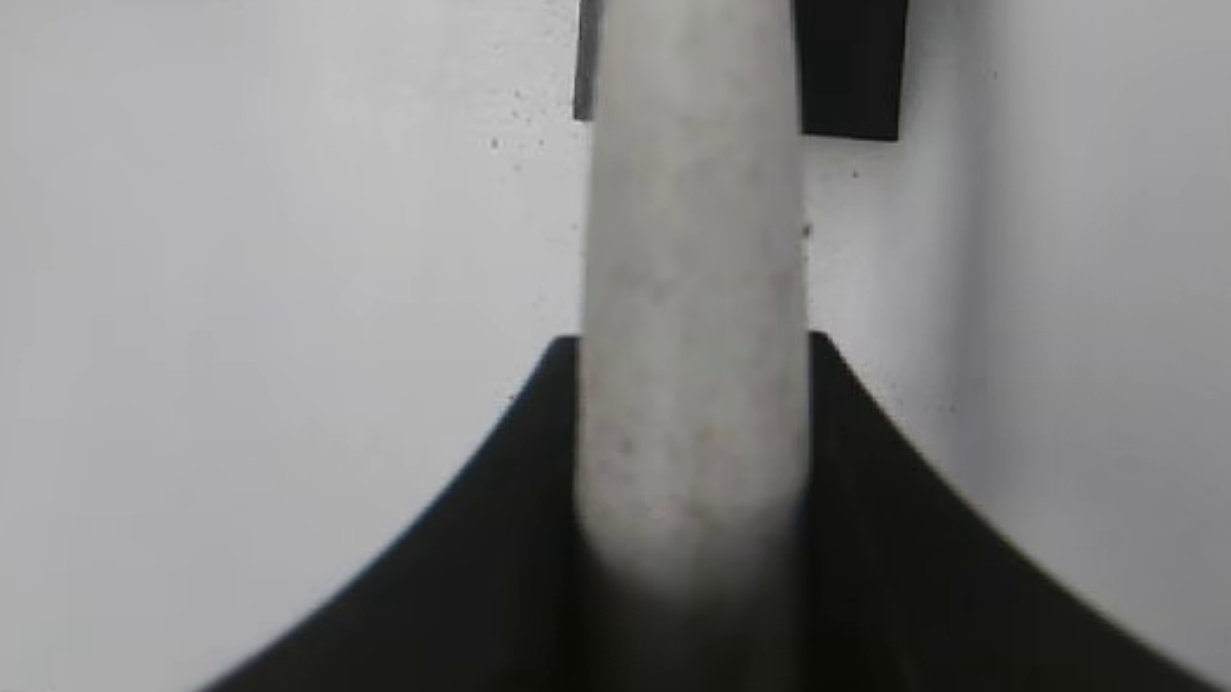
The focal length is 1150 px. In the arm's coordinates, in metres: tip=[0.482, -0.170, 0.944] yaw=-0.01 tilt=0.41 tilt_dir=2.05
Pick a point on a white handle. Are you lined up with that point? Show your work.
White handle: at (690, 231)
Where the gripper would land: (694, 425)
Error right in the picture ≈ 0.007 m
Error up in the picture ≈ 0.024 m
Picture right, in the arm's axes = (cos(yaw), sin(yaw)) = (cos(-0.01), sin(-0.01)) = (1.000, -0.010)
Picture up, in the arm's axes = (-sin(yaw), cos(yaw)) = (0.010, 1.000)
Move = error right × picture right + error up × picture up = 0.007 × (1.000, -0.010) + 0.024 × (0.010, 1.000) = (0.007, 0.024) m
Goal = tip + move = (0.482, -0.170) + (0.007, 0.024) = (0.489, -0.146) m
Length of the move = √(0.007² + 0.024²) = 0.025 m
Lined up (within 0.02 m)? 0.025 ≥ 0.02, so no
